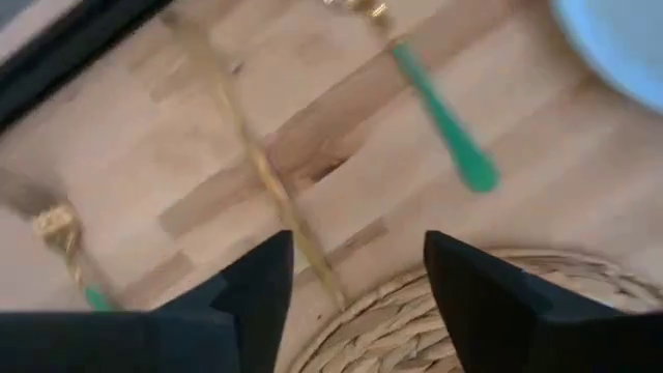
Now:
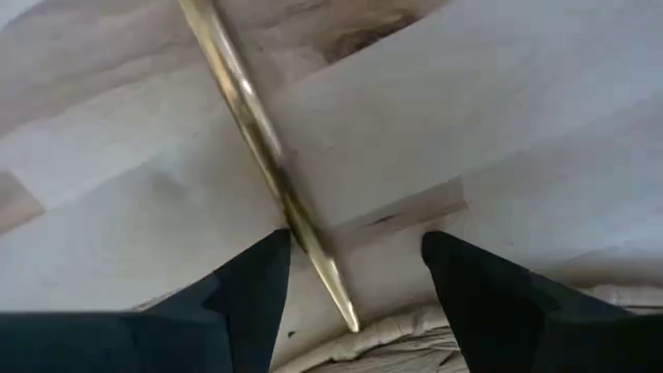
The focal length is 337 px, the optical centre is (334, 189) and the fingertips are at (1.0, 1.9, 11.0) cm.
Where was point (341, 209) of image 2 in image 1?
[330, 243]
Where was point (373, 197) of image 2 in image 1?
[343, 235]
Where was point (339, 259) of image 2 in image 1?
[333, 270]
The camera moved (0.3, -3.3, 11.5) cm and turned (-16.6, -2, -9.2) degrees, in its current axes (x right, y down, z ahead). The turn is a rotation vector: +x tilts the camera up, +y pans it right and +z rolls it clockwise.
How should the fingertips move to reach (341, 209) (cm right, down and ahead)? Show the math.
Match in image 1: (330, 243)
Lens distortion: small
Corrected for the turn = (330, 243) rotated by (16.6, 2, 9.2) degrees = (341, 145)
Parallax in y = 145 − 209 = -64 px
Pixels from centre = 145 − 189 = -44 px
Depth = (focal length × move down − pixels from centre × move ahead) ÷ parallax = (337 × (-3.3) − (-44) × 11.5) ÷ (-64) = (-1112.1 − (-506)) ÷ (-64) = -606.1 ÷ (-64) = 9.5 cm
Right of the camera = (x − centre x) × depth ÷ focal length = (341 − 334) × 9.5 ÷ 337 = 0.2 cm
Down from the camera = (y − centre y) × depth ÷ focal length = (209 − 189) × 9.5 ÷ 337 = 0.6 cm
Offset = (right, down, depth) − fingertips = (0.2, 0.6, 9.5) − (1.0, 1.9, 11.0) = (-0.8, -1.3, -1.5) cm
Would the fingertips close on that exact spot? maybe
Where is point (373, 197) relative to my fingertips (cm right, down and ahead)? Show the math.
Match in image 1: (343, 235)
Lens distortion: small
Corrected for the turn = (343, 235) rotated by (16.6, 2, 9.2) degrees = (355, 139)
Parallax in y = 139 − 197 = -58 px
Pixels from centre = 139 − 189 = -50 px
Depth = (focal length × move down − pixels from centre × move ahead) ÷ parallax = (337 × (-3.3) − (-50) × 11.5) ÷ (-58) = (-1112.1 − (-575)) ÷ (-58) = -537.1 ÷ (-58) = 9.3 cm
Right of the camera = (x − centre x) × depth ÷ focal length = (373 − 334) × 9.3 ÷ 337 = 1.1 cm
Down from the camera = (y − centre y) × depth ÷ focal length = (197 − 189) × 9.3 ÷ 337 = 0.2 cm
Offset = (right, down, depth) − fingertips = (1.1, 0.2, 9.3) − (1.0, 1.9, 11.0) = (0.1, -1.7, -1.7) cm
Would the fingertips close on that exact spot? no
